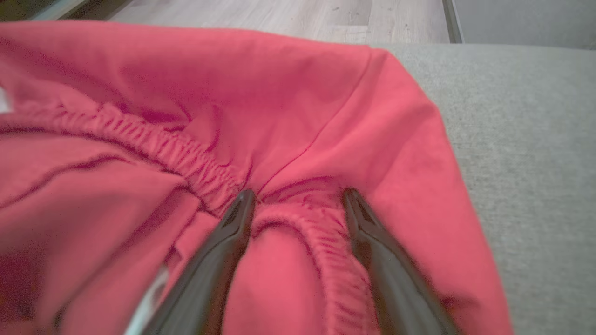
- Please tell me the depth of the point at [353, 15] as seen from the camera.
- 96.4 cm
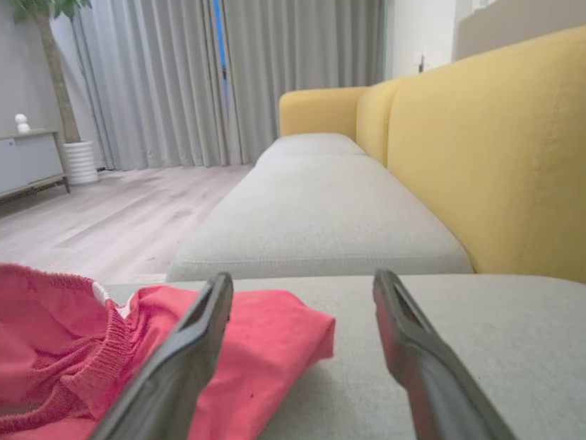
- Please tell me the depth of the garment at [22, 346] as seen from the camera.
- 22.4 cm
